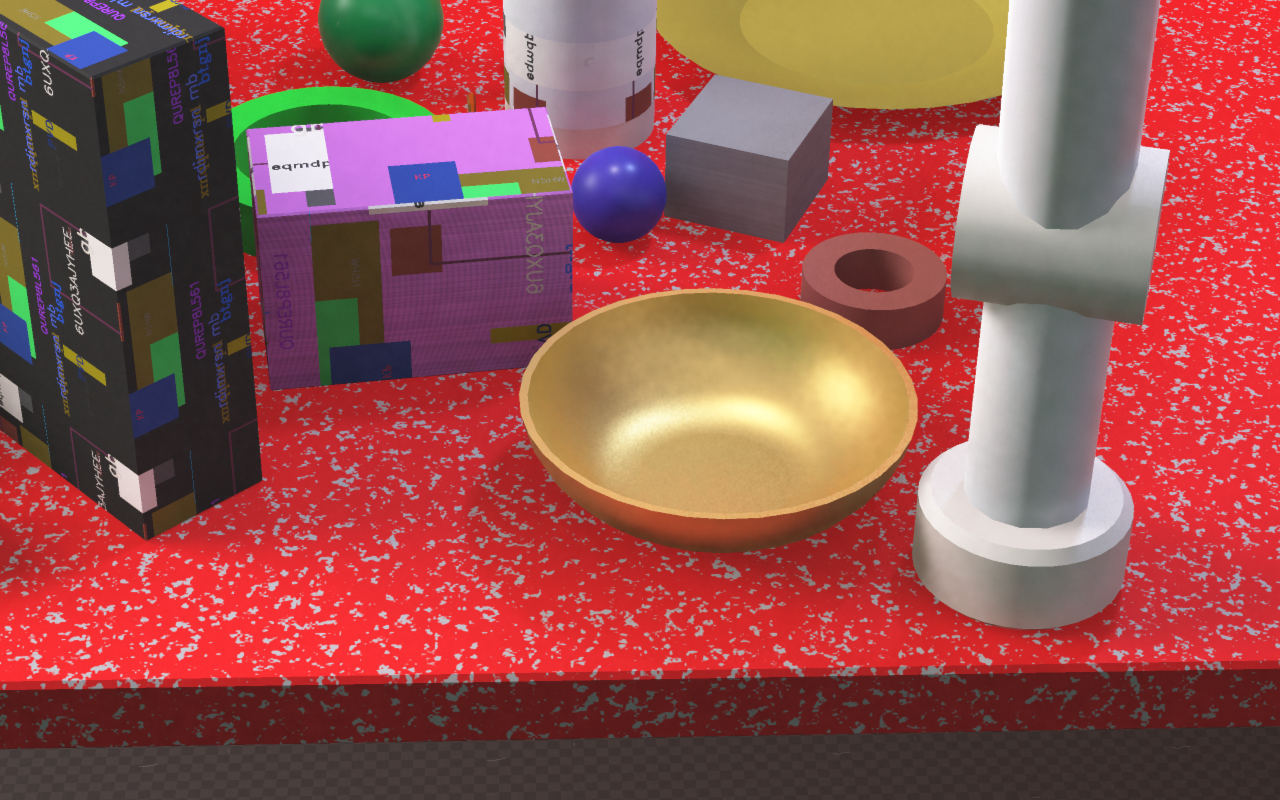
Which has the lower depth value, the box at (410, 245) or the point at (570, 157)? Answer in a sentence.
The nearer one is the box at (410, 245).

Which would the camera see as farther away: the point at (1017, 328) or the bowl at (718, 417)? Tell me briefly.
Farther: the bowl at (718, 417)

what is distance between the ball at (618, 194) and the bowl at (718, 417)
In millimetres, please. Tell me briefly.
About 127 millimetres apart.

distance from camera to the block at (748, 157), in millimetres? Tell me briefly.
1082 millimetres.

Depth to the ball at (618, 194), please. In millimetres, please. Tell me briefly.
1070 millimetres, roughly.

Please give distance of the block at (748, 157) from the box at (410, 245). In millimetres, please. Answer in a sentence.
I'd say 171 millimetres.

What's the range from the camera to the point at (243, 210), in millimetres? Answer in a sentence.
It's 1073 millimetres away.

